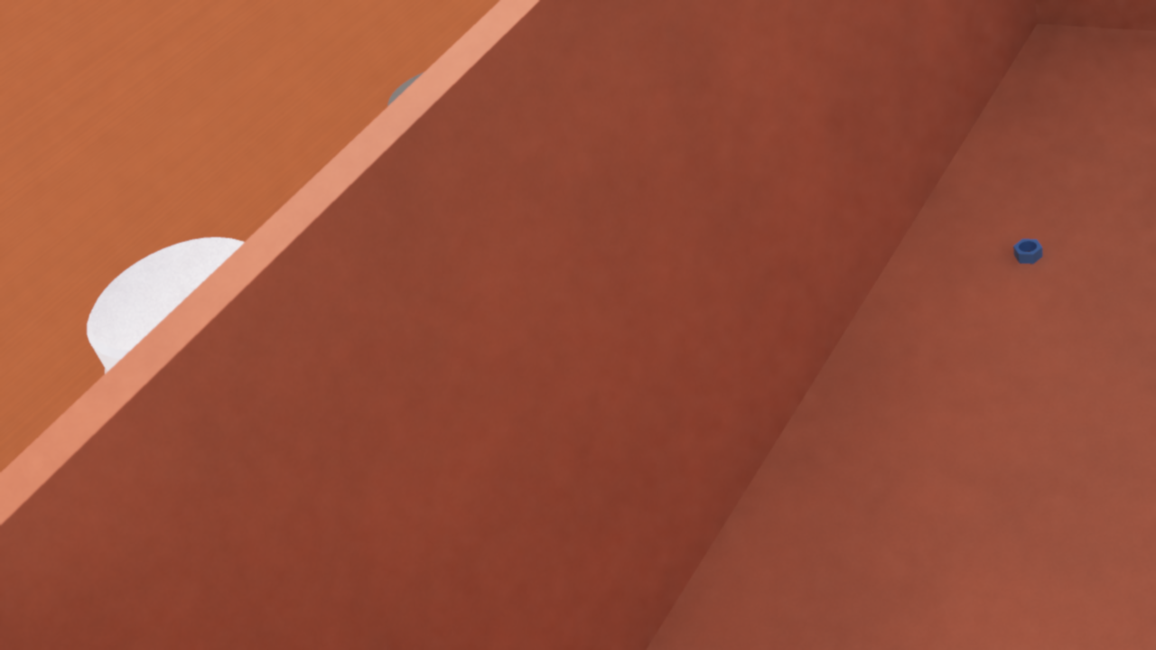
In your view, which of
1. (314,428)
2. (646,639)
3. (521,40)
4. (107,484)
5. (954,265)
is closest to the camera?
(107,484)

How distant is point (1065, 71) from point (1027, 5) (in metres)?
0.04

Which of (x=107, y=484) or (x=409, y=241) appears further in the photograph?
(x=409, y=241)

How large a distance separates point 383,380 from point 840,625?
198mm

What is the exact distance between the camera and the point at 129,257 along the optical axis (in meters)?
0.91

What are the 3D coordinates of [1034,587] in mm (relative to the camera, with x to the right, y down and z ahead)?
(144, 83, 458)

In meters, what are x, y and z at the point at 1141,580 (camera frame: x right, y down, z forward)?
(0.175, 0.079, 0.450)

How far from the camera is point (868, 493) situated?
0.50 meters

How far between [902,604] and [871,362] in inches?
4.59

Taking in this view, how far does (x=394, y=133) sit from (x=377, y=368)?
0.179 ft

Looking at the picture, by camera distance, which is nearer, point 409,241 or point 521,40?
point 409,241

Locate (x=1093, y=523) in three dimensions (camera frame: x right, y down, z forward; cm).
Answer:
(16.7, 6.4, 47.1)

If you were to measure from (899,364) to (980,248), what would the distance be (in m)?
0.07

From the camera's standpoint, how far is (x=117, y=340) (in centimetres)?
43.6

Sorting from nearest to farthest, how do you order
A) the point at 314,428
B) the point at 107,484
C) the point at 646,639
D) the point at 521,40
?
the point at 107,484, the point at 314,428, the point at 521,40, the point at 646,639

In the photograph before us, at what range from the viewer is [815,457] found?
0.52 m

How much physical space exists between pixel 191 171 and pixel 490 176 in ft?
2.03

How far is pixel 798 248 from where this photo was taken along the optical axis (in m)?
0.52

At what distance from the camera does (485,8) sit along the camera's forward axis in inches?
44.47

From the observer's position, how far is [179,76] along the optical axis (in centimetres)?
91.1

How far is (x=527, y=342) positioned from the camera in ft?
1.27

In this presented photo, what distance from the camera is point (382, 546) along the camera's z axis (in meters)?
0.35

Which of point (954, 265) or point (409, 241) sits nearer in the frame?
point (409, 241)
